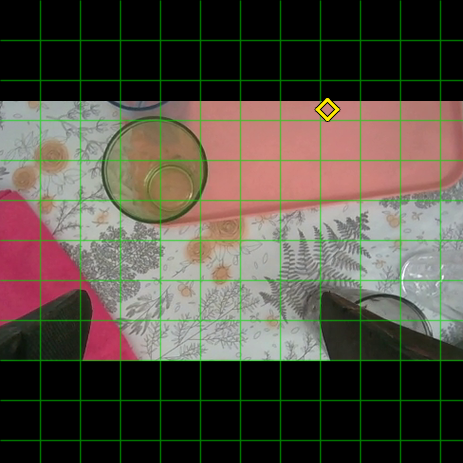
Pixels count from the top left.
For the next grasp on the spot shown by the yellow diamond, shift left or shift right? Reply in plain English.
Pretty sure it's right.
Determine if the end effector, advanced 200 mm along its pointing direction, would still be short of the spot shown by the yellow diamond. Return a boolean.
true
